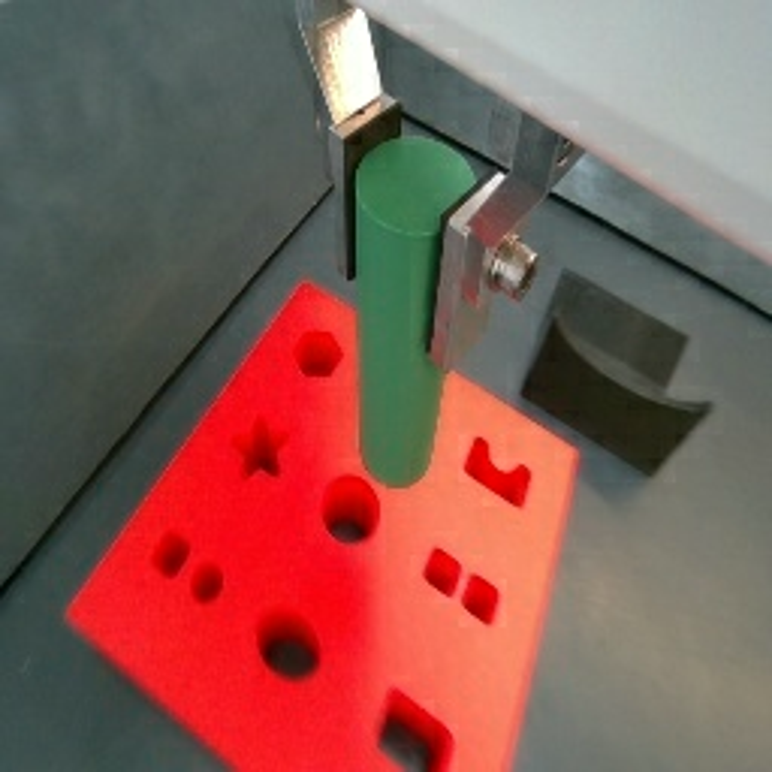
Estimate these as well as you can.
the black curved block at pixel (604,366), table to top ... 6 cm.
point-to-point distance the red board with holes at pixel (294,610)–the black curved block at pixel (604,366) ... 33 cm.
